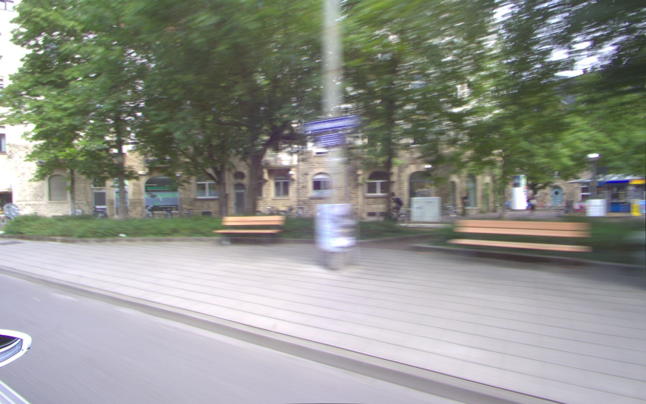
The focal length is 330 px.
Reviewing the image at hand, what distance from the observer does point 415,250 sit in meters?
8.03

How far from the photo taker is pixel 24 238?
1342 cm

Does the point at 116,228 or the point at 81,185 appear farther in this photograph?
the point at 81,185

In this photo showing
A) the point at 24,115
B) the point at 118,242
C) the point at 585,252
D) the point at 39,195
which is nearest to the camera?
the point at 585,252

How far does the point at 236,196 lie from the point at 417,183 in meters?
17.0

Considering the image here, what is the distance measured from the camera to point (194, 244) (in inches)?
411

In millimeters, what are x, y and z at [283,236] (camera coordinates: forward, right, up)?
(10347, -1251, -855)

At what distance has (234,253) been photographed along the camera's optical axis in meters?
8.72

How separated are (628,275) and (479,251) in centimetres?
242

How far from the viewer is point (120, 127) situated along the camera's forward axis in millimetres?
14863

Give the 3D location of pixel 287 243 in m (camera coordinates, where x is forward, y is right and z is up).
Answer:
(9.93, -1.08, -1.03)

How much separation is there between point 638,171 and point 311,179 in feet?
73.0

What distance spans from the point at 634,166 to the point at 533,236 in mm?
19206

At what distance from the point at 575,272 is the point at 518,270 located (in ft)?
2.88

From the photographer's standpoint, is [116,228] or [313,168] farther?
[313,168]

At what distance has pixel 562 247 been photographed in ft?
19.1

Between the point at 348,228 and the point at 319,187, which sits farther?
the point at 319,187

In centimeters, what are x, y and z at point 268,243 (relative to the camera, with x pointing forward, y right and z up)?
(994, -164, -104)

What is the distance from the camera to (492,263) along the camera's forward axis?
668 cm

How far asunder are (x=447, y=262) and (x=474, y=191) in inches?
974

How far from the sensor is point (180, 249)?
371 inches

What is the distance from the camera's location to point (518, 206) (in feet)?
113

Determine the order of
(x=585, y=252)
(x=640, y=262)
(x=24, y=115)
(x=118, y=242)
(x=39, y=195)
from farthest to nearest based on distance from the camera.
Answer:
(x=39, y=195), (x=24, y=115), (x=118, y=242), (x=585, y=252), (x=640, y=262)
